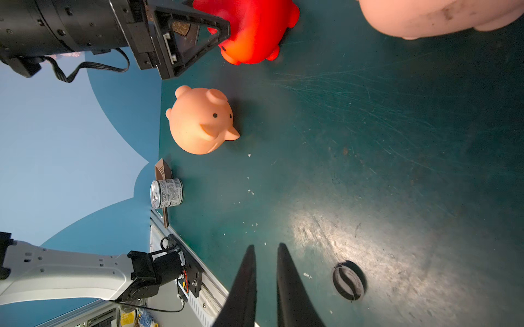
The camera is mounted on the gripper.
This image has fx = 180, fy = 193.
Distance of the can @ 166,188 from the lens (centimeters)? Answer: 49.8
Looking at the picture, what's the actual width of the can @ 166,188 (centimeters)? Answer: 9.2
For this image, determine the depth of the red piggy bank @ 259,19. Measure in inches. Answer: 8.9
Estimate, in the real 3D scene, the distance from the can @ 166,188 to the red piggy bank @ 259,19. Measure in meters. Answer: 0.442
